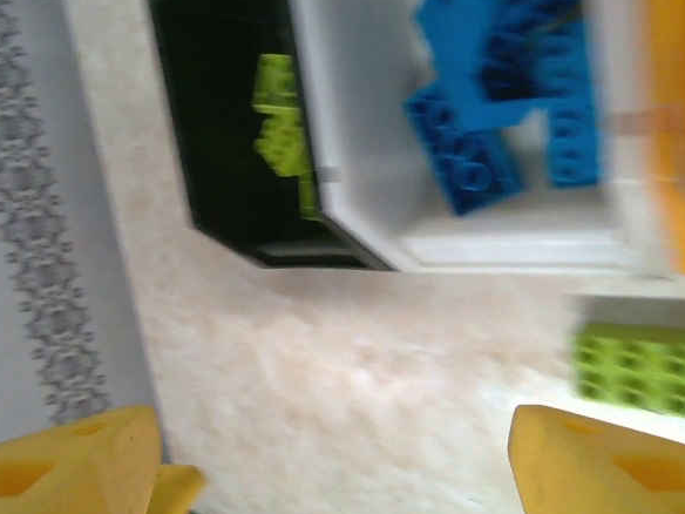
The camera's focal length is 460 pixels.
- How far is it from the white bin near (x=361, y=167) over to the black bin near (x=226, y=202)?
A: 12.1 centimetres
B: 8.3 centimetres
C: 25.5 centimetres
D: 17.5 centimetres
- A
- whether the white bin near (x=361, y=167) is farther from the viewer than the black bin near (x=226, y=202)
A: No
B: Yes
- A
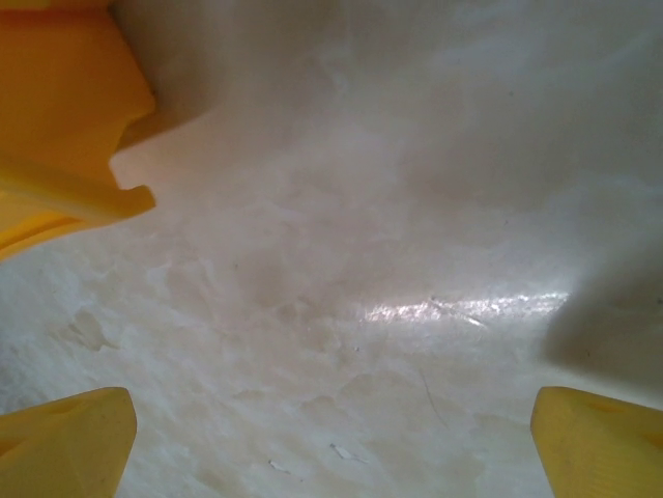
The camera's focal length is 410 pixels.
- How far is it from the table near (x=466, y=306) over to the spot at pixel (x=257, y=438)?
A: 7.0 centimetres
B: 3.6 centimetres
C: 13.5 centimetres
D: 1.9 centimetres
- C
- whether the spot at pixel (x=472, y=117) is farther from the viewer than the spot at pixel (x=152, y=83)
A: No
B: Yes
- A
